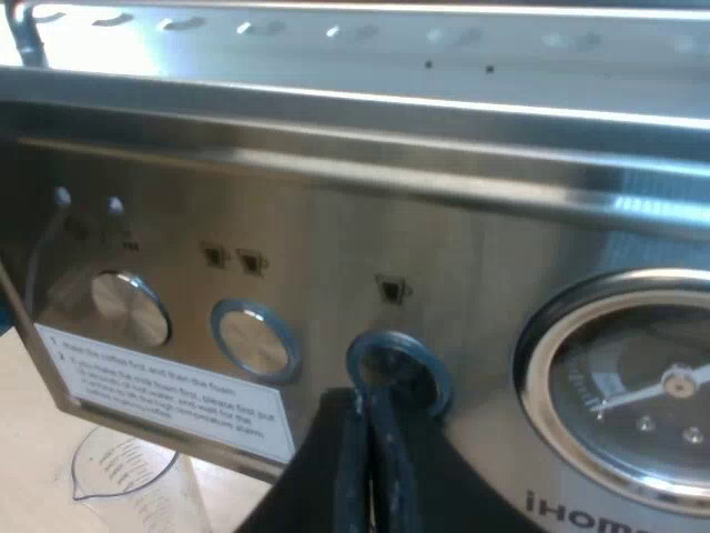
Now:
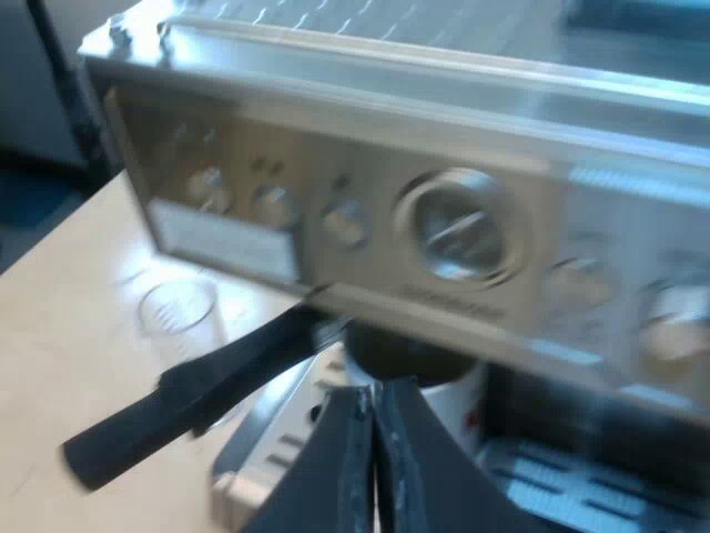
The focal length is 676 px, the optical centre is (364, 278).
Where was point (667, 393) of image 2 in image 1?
out of view
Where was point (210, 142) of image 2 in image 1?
[124, 214]
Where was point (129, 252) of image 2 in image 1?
hidden
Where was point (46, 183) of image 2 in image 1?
hidden
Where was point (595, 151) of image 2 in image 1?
out of view
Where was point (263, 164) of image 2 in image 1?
[230, 256]
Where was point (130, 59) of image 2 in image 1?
out of view
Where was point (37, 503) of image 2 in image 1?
out of view
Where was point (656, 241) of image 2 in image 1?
out of view
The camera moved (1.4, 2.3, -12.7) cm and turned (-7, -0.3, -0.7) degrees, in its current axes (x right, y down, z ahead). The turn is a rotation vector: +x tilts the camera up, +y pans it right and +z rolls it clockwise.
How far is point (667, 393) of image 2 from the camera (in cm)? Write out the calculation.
Match in image 1: out of view, so can't triangulate
Depth by eye ≈ 23.5 cm
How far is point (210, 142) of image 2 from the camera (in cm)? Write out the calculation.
Match in image 1: (124, 214)
Lens distortion: small
Corrected for the turn = (124, 214) rotated by (7, 0.3, 0.7) degrees = (125, 126)
Shift in x = 125 − 210 = -85 px
Pixels from centre = 125 − 364 = -239 px
Depth = (focal length × move right − pixels from centre × move ahead) / shift = (676 × 1.4 − (-239) × (-12.7)) / (-85) = (946.4 − 3035.3) / (-85) = -2088.9 / (-85) = 24.6 cm
